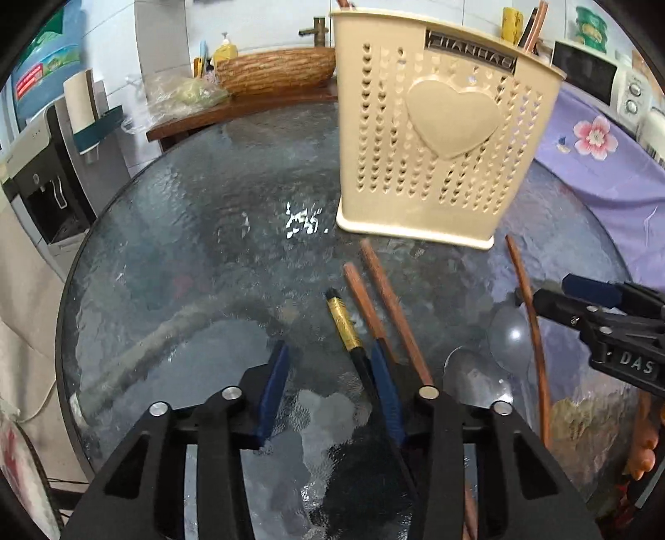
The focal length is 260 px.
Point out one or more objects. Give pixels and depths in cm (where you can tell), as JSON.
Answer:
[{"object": "woven basket", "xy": [274, 75], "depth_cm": 50.6}, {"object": "water dispenser", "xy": [50, 175]}, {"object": "cream perforated utensil holder", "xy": [437, 146], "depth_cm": 12.7}, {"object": "metal spoon", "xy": [474, 382], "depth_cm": 11.8}, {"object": "translucent spoon", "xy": [509, 337], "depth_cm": 13.7}, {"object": "round glass table", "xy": [187, 249]}]

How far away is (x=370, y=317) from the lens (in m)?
0.14

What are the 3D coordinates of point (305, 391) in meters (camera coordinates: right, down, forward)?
(-0.013, 0.058, 0.122)

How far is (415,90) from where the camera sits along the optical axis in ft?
0.34

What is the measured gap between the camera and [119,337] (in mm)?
135

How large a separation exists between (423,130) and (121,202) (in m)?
0.37

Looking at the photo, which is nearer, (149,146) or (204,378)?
(204,378)

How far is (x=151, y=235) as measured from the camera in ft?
0.66

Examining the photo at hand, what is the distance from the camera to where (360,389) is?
12.3cm

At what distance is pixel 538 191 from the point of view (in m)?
0.27

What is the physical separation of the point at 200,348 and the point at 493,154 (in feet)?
0.71

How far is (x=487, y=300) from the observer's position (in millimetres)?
155

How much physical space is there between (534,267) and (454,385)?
0.14m

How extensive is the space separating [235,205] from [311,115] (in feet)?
1.05

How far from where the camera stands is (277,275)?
0.556 ft

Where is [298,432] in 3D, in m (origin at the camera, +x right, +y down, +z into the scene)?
(-0.017, 0.075, 0.108)

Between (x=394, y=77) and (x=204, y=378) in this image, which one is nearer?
(x=394, y=77)

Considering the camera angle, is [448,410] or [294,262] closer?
[448,410]
